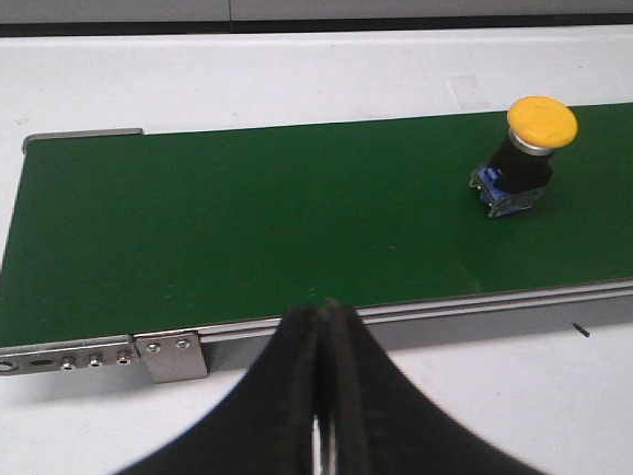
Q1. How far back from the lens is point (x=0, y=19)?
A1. 51.6 cm

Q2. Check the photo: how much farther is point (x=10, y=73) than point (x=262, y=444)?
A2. 42.8 cm

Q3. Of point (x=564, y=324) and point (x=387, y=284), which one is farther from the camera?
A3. point (x=564, y=324)

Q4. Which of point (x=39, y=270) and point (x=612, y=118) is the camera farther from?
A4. point (x=612, y=118)

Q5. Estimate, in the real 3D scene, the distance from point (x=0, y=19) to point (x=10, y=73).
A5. 6.9 cm

